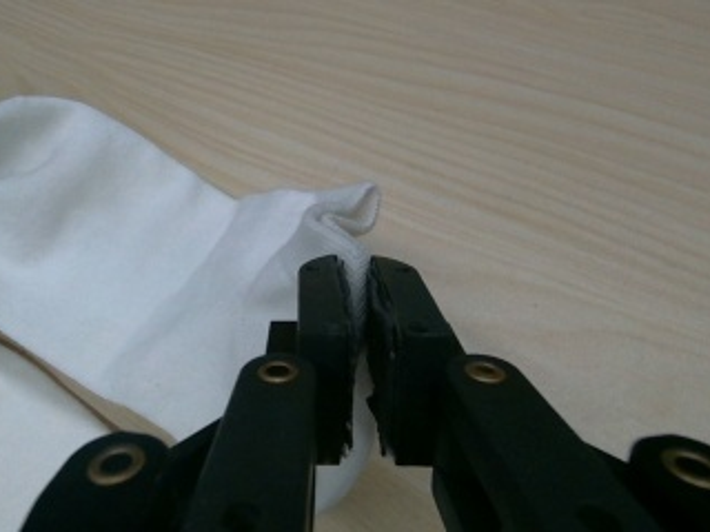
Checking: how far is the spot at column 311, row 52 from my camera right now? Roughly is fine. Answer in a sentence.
I'd say 0.25 m.
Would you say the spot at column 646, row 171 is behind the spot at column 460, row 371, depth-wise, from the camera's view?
yes
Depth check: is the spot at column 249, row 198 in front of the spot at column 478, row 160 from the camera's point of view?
yes
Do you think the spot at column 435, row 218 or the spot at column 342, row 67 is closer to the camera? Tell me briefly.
Closer: the spot at column 435, row 218
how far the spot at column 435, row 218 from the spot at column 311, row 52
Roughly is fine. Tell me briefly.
Roughly 0.12 m.
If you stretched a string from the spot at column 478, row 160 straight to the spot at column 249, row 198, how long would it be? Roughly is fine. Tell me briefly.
Straight line: 0.10 m.
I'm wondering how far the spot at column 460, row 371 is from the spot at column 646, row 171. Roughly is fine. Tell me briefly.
Best guess: 0.17 m.
